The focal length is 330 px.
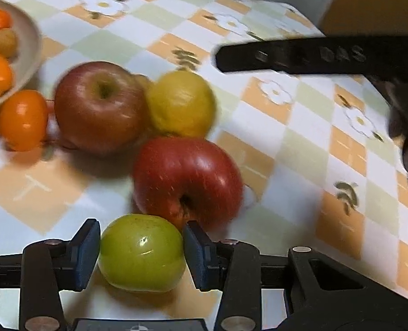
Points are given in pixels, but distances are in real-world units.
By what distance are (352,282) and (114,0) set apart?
1.362ft

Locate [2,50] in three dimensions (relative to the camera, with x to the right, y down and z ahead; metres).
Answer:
(-0.164, -0.096, 0.227)

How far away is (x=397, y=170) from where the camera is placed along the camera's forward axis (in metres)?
0.383

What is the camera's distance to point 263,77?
382mm

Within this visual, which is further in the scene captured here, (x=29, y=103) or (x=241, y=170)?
(x=241, y=170)

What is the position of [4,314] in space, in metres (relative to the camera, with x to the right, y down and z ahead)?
(-0.101, 0.082, 0.141)

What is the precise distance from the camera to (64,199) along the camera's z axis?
0.655ft

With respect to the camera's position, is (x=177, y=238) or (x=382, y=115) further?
(x=382, y=115)

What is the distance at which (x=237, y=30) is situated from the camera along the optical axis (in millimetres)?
438

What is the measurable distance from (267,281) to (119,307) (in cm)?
10.6

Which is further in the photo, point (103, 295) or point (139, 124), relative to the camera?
point (139, 124)

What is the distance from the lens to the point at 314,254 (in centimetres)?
9.9

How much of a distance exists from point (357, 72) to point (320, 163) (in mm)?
197

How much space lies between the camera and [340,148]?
35.5 cm

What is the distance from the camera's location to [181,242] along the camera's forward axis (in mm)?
151

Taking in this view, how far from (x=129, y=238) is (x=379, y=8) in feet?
2.827

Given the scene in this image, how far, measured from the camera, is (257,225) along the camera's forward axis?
0.248 m
